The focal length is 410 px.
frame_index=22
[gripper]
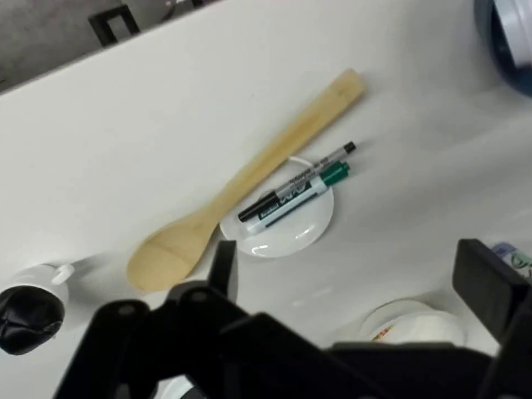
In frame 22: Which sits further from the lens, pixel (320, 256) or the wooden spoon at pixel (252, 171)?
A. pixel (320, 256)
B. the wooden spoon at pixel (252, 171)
A
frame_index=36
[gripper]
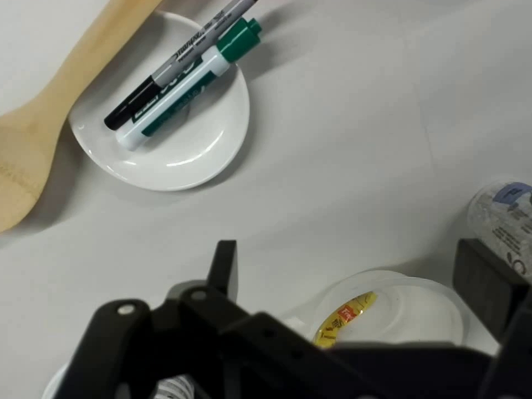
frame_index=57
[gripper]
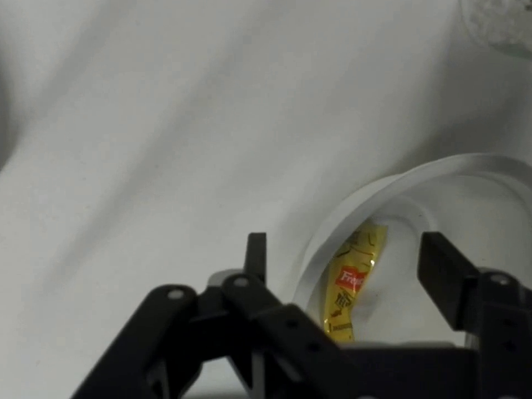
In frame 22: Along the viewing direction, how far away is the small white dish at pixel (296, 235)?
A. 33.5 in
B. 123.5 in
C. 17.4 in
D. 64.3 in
C
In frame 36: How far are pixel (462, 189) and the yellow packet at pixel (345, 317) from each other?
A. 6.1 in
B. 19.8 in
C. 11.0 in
A
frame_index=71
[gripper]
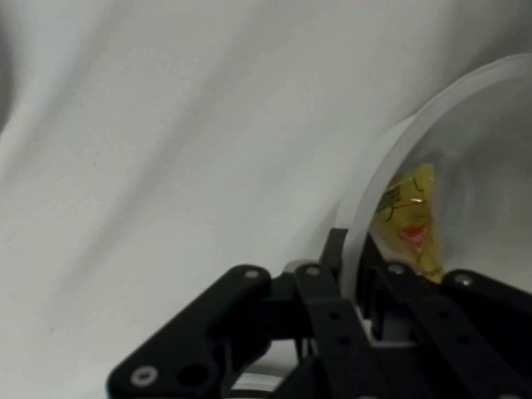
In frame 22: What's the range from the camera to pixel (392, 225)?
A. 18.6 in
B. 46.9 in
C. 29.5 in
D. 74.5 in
A
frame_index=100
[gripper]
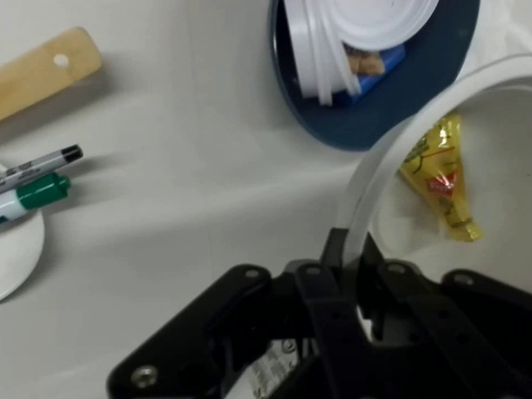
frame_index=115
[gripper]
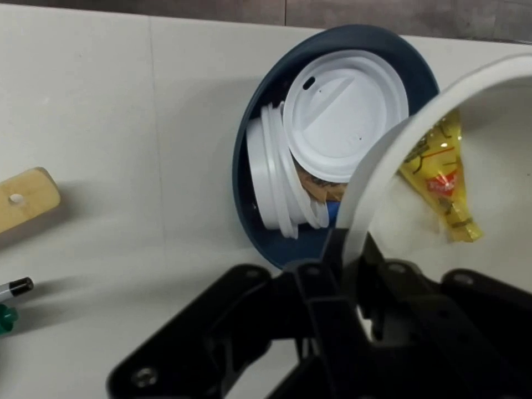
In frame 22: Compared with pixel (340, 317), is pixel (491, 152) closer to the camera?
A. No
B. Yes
B
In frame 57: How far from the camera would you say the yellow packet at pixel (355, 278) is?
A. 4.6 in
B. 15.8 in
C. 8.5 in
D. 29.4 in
C
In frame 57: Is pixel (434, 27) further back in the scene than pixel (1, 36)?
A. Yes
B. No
A
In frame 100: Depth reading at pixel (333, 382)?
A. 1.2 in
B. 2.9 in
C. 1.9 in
B
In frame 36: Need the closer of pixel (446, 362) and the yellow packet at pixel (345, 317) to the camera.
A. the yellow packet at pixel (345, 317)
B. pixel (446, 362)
B
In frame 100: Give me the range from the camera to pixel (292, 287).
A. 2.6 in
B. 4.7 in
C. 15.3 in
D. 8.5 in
B
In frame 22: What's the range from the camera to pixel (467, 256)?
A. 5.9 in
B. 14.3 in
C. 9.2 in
A
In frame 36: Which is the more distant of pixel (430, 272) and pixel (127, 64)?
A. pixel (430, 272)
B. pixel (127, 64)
A
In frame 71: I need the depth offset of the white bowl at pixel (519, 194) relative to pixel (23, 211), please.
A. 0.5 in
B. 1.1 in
B
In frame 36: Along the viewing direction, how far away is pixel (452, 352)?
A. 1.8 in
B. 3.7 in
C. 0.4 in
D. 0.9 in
B
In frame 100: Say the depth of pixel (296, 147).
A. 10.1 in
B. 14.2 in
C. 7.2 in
B
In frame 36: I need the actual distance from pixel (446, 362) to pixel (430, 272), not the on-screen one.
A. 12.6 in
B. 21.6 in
A
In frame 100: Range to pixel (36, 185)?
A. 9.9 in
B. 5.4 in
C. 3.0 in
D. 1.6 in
A
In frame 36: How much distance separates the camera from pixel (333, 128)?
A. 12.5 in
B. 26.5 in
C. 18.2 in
A
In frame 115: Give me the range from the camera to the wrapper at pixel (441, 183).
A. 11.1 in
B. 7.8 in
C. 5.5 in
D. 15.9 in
B
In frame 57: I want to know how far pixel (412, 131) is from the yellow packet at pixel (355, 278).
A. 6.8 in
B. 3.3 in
B
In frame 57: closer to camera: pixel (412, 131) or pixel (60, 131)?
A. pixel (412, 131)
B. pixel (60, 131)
B
